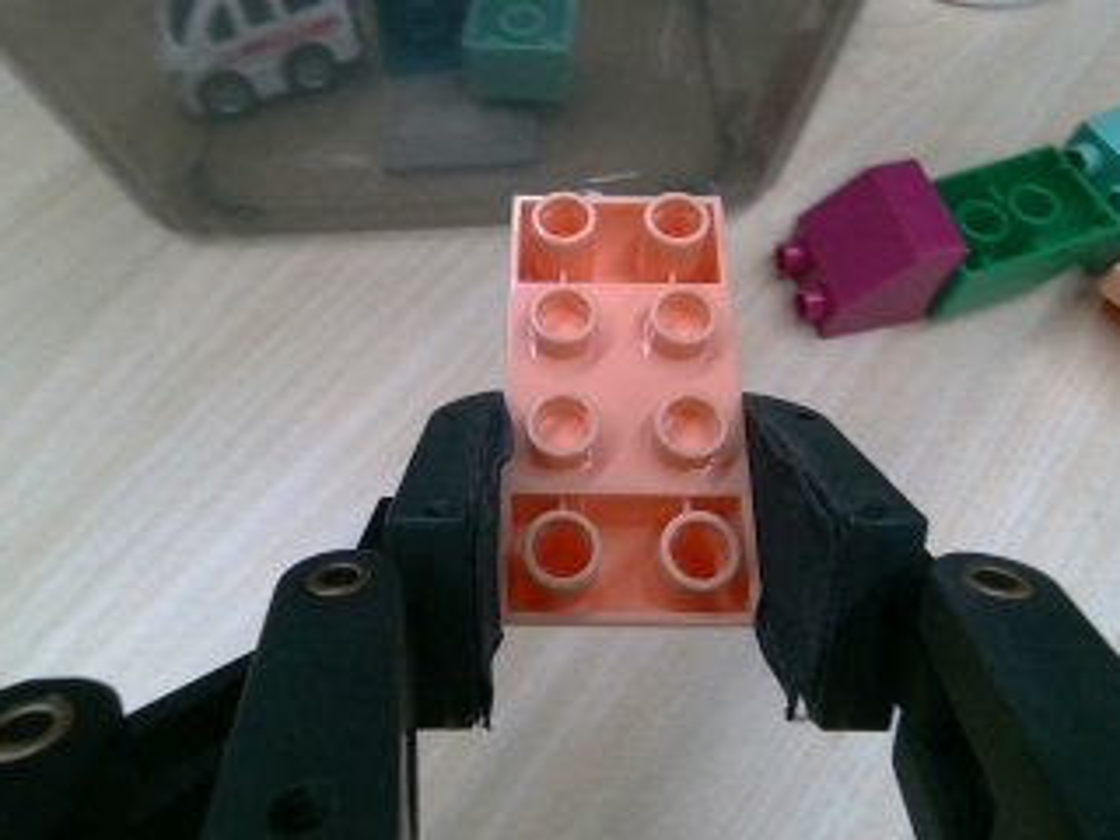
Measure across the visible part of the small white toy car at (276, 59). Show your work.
Actual size ≈ 4.3 cm
Opposite edges: (162, 59), (358, 59)
Size in pixels = 358 − 162 = 196 px
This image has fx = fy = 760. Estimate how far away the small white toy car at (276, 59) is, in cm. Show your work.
Depth = focal length × actual size ÷ size in pixels = 760 × 4.3 ÷ 196 = 16.7 cm
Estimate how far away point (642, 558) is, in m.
0.109
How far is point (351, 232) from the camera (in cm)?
23.0
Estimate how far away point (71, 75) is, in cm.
17.0
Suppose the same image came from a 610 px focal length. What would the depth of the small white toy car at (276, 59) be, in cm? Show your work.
Depth = focal length × actual size ÷ size in pixels = 610 × 4.3 ÷ 196 = 13.4 cm
